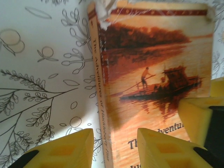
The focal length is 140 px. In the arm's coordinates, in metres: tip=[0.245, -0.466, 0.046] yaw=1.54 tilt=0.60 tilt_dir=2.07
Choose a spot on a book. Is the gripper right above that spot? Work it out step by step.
Book: pixel (157, 70)
Going straight down, the gripper lands at: (110, 129)
Offset right in the image ≈ 0.041 m
Offset up in the image ≈ 0.041 m
Image right, in the arm's axes = (cos(yaw), sin(yaw)) = (cos(1.54), sin(1.54)) = (0.031, 1.000)
Image up, in the arm's axes = (-sin(yaw), cos(yaw)) = (-1.000, 0.031)
Move = offset right × image right + offset up × image up = 0.041 × (0.031, 1.000) + 0.041 × (-1.000, 0.031) = (-0.040, 0.042) m
Goal = tip + move = (0.245, -0.466) + (-0.040, 0.042) = (0.205, -0.424) m
Distance to move = √((-0.040)² + 0.042²) = 0.058 m
Lined up (within 0.02 m)? 0.058 ≥ 0.02, so no
